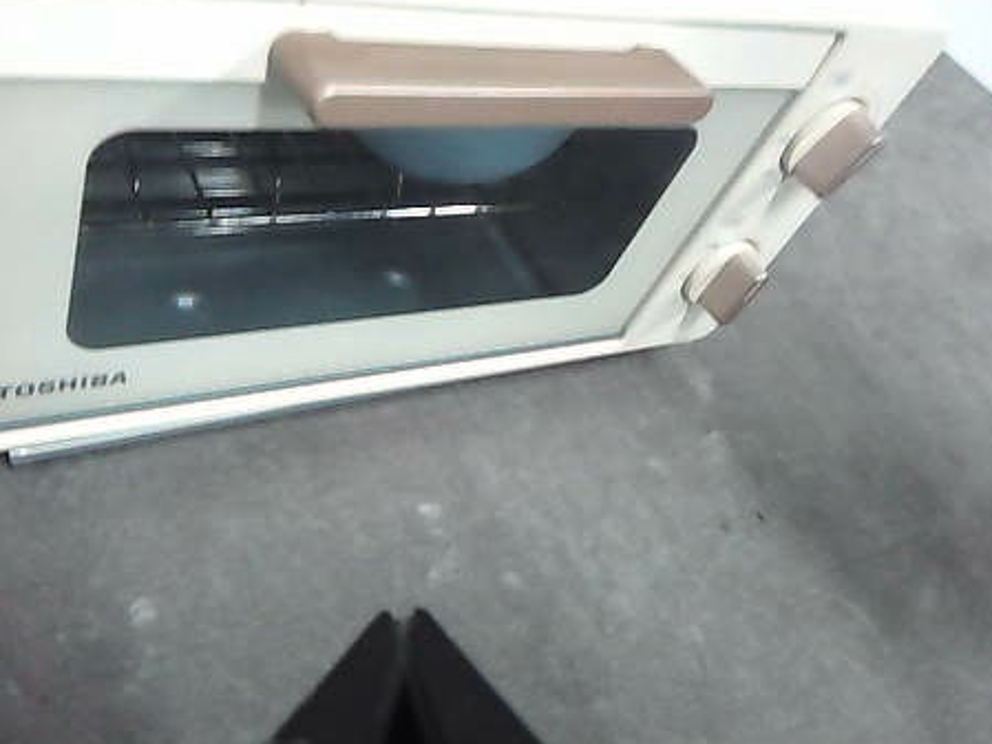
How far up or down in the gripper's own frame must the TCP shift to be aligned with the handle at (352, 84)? Up by 0.056 m
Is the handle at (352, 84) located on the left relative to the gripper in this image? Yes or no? Yes
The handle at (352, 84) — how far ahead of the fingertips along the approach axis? 0.150 m
